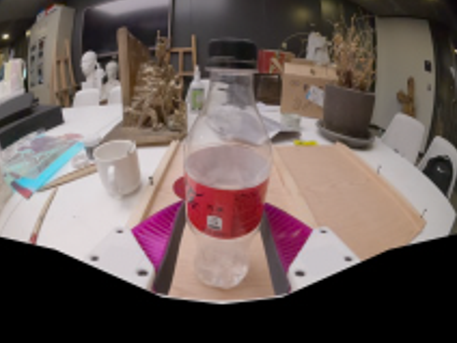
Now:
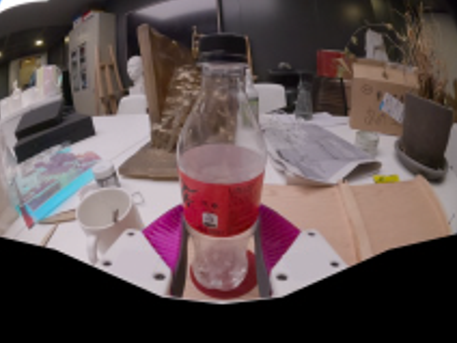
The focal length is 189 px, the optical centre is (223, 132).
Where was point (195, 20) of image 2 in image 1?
[148, 17]
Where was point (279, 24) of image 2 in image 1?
[225, 25]
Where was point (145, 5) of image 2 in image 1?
[104, 1]
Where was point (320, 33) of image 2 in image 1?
[263, 34]
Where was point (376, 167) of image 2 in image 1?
[296, 135]
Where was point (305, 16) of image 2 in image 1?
[251, 17]
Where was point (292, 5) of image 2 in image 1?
[240, 7]
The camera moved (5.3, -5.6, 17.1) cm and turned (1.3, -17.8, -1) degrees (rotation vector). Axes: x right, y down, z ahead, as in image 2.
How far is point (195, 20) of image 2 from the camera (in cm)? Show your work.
In image 1: (148, 17)
Lens distortion: too large to triangulate
Estimated depth ~ 210.6 cm
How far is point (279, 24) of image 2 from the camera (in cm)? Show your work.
In image 1: (225, 25)
Lens distortion: too large to triangulate
Estimated depth ~ 199.9 cm
